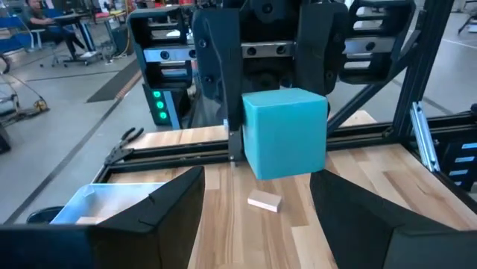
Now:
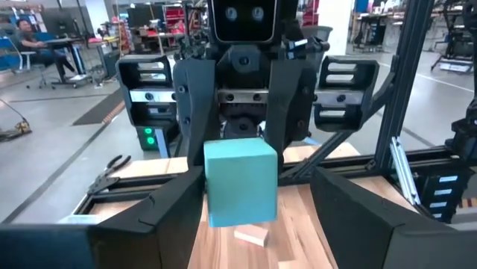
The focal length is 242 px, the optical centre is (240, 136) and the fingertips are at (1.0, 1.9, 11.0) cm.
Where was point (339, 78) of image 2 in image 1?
[367, 25]
